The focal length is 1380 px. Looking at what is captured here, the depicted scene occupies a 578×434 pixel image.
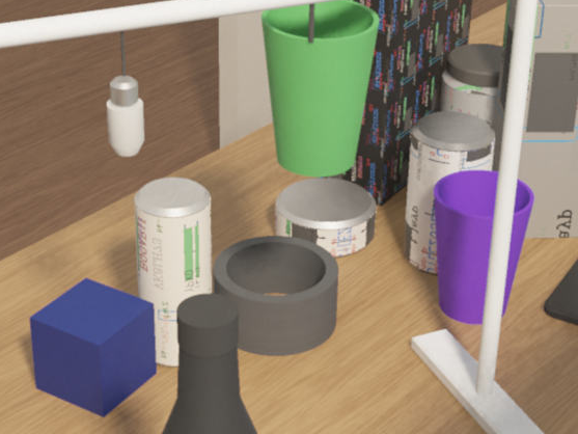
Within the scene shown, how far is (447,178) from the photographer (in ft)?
3.484

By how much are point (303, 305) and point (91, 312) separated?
15.5cm

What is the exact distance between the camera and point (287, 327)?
3.336ft

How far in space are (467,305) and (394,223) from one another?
0.162 metres

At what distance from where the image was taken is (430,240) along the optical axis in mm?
1110

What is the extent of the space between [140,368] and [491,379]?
0.249 m

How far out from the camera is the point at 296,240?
1.081 m

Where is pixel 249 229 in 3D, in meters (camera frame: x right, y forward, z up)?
(-0.034, 1.188, -0.011)

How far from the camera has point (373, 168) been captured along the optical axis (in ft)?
3.981

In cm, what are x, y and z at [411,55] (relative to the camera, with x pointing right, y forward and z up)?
(10.6, 118.8, 13.9)

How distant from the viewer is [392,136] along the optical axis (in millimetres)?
1204

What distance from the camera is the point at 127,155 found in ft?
2.469

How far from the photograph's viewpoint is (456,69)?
1.202 metres

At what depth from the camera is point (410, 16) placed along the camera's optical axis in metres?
1.164

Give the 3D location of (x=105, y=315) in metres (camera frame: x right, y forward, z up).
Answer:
(-0.128, 0.963, -0.068)
